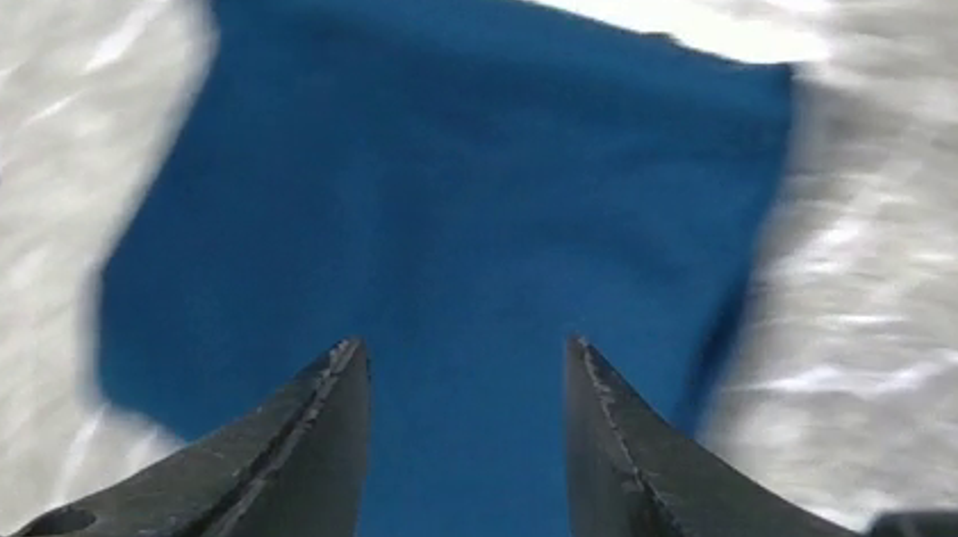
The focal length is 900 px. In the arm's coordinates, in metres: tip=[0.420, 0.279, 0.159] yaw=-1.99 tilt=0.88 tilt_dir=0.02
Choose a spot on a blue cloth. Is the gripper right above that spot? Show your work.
Blue cloth: pixel (442, 171)
Going straight down, the gripper lands at: (660, 284)
Error right in the picture ≈ -0.068 m
Error up in the picture ≈ 0.030 m
Picture right, in the arm's axes = (cos(yaw), sin(yaw)) = (cos(-1.99), sin(-1.99)) = (-0.407, -0.913)
Picture up, in the arm's axes = (-sin(yaw), cos(yaw)) = (0.913, -0.407)
Move = error right × picture right + error up × picture up = -0.068 × (-0.407, -0.913) + 0.030 × (0.913, -0.407) = (0.055, 0.050) m
Target = tip + move = (0.420, 0.279) + (0.055, 0.050) = (0.475, 0.329) m
Distance to move = √(0.055² + 0.050²) = 0.074 m
Lined up (within 0.02 m)? 0.074 ≥ 0.02, so no
